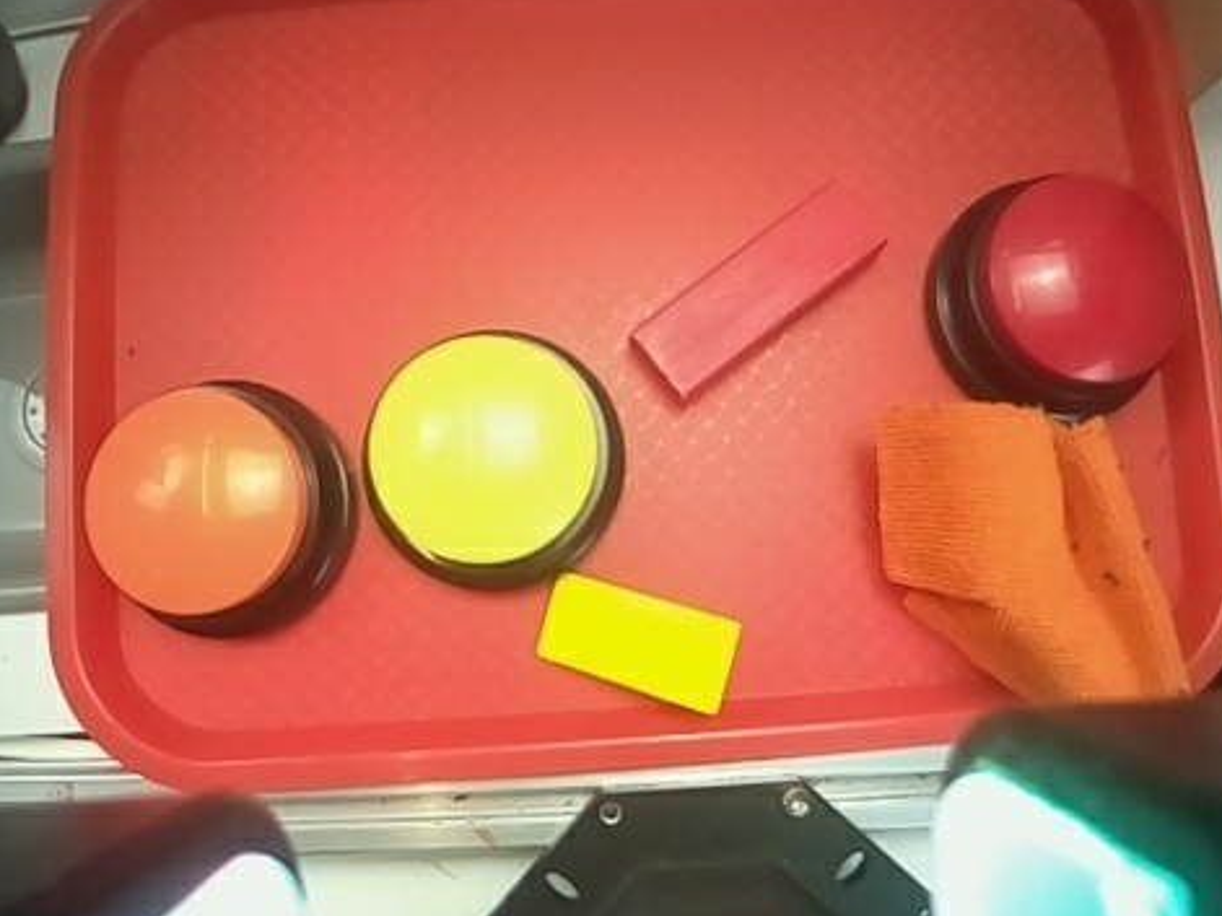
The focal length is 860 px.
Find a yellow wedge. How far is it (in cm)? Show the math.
Position in the image: (642, 644)
Edges: (545, 614), (731, 671)
Span in pixels = sqrt((731 - 545)^2 + (671 - 614)^2) = 195 px
Physical span: about 6.7 cm
Depth = focal length * physical span / span in pixels = 860 * 6.7 / 195 = 29.5 cm
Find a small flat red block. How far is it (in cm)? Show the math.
Position in the image: (758, 289)
Edges: (655, 368), (873, 205)
Span in pixels = sqrt((873 - 655)^2 + (368 - 205)^2) = 272 px
Physical span: about 9.6 cm
Depth = focal length * physical span / span in pixels = 860 * 9.6 / 272 = 30.4 cm
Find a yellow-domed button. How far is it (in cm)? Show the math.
Position in the image: (486, 455)
Edges: (466, 334), (517, 586)
Span in pixels = sqrt((517 - 466)^2 + (586 - 334)^2) = 257 px
Physical span: about 8.7 cm
Depth = focal length * physical span / span in pixels = 860 * 8.7 / 257 = 29.1 cm
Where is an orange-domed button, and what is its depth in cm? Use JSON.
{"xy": [216, 499], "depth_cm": 26.9}
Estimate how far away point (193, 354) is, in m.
0.309
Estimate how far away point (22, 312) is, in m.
0.321
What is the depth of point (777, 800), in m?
0.286
